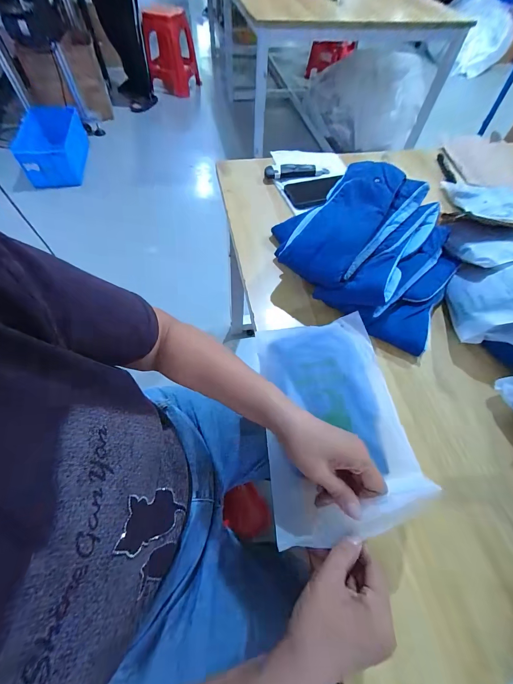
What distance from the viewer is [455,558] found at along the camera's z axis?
314mm

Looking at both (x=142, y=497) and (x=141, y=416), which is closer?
(x=142, y=497)

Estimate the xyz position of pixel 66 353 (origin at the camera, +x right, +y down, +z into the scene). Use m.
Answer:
(-0.145, 0.008, 0.211)

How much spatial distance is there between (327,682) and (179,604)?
9.35 inches

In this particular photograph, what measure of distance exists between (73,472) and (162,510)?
0.404 ft

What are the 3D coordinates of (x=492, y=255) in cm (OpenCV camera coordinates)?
(38.5, -14.1, 45.2)

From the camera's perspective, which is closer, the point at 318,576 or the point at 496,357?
the point at 318,576

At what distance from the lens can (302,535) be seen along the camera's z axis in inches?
11.01

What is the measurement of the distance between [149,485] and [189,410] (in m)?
0.213

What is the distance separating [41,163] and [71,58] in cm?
67.9

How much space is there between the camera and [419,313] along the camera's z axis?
1.440 feet

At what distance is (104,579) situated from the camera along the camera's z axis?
0.665 feet

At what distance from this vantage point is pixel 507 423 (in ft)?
1.271

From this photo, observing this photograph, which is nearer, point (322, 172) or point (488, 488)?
point (488, 488)

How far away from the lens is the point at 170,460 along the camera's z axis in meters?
0.338

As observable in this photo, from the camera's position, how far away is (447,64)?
1651mm

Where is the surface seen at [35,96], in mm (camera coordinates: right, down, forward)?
(-1474, -1633, 1848)

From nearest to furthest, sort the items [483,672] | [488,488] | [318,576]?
[318,576] → [483,672] → [488,488]

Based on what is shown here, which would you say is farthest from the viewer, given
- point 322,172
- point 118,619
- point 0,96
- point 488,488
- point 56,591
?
point 0,96

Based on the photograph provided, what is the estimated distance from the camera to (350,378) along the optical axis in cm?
35.6

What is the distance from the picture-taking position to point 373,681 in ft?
0.878

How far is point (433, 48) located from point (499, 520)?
2.434 meters

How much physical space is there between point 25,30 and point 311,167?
204.5 cm
